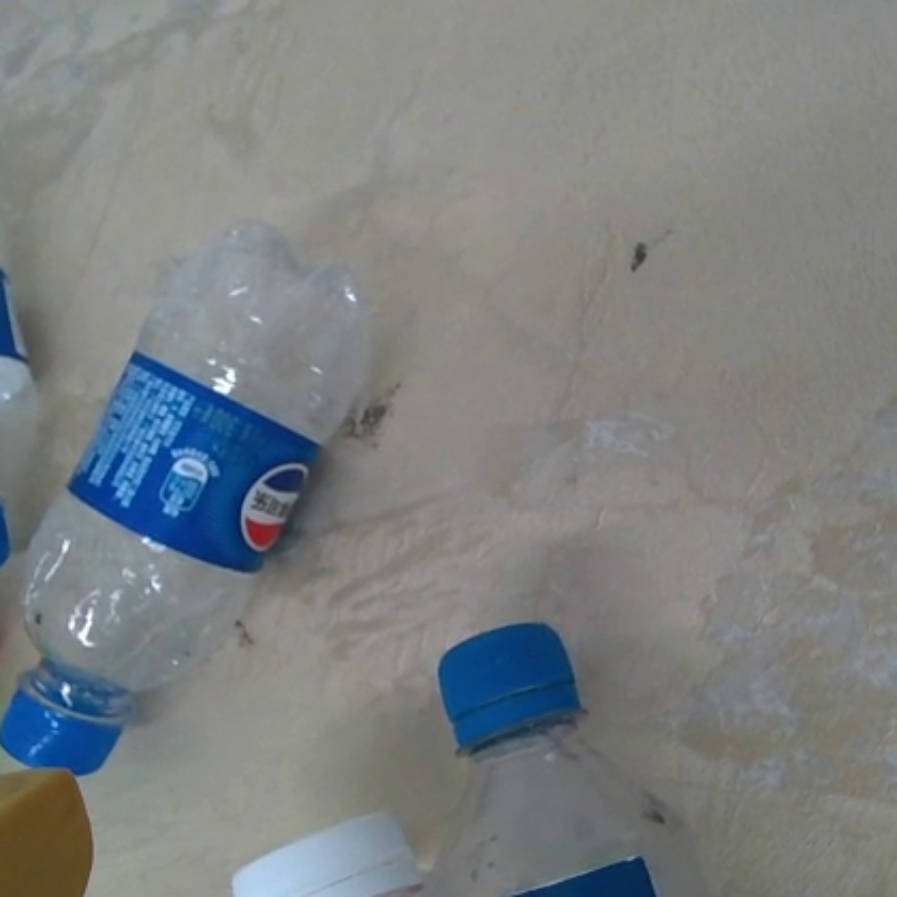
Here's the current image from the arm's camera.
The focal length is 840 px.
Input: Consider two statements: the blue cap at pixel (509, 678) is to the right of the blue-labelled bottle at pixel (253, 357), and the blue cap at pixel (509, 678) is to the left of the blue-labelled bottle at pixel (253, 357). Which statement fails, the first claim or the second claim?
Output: the second claim
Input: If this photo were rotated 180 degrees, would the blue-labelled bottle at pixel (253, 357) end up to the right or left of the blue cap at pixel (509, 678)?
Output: right
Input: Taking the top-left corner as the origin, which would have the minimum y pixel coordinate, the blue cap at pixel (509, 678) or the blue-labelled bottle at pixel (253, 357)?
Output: the blue-labelled bottle
